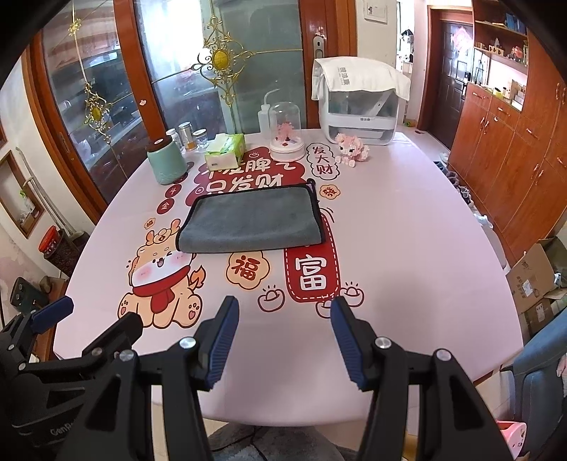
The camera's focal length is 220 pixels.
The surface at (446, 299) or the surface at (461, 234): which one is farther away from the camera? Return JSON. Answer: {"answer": "surface at (461, 234)"}
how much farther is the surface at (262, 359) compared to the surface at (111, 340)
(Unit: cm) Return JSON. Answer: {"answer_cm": 20.3}
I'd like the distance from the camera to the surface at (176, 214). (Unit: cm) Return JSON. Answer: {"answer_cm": 50.8}
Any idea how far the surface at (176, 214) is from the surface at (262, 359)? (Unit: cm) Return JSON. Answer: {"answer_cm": 41.0}
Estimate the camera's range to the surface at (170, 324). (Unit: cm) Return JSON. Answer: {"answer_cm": 32.7}
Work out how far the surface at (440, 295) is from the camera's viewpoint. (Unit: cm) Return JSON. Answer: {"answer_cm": 31.5}
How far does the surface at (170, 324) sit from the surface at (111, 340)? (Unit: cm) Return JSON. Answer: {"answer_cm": 27.6}
